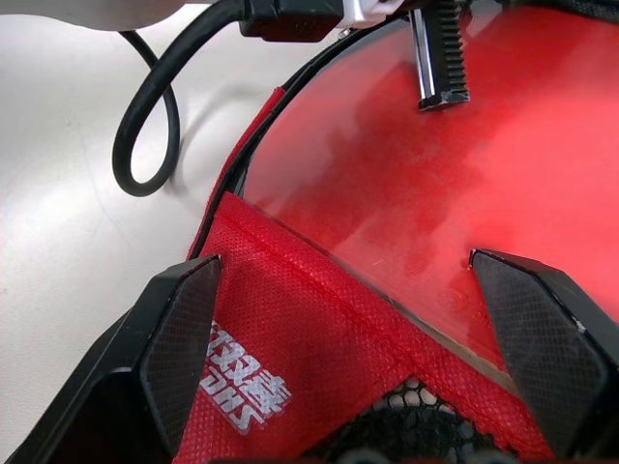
**Question:** Tell me how far into the scene the small white logo @ x=248, y=382 sits, measured from the camera. (Unit: metres) Reply in plain English.
**Answer:** The depth is 0.099 m.

**Question:** Now find how far the small white logo @ x=248, y=382 is from the paddle @ x=416, y=185. (Unit: metres) Reply in plain English.
**Answer:** 0.076 m or so.

**Question:** Guess how far the spot at x=172, y=171 is from the lens. (Unit: metres) Reply in plain English.
**Answer:** 0.165 m, roughly.

**Question:** I need to know which of the spot at x=366, y=312 and the paddle @ x=416, y=185 is farther from the camera. Reply in plain English.
**Answer:** The paddle @ x=416, y=185, I'd say.

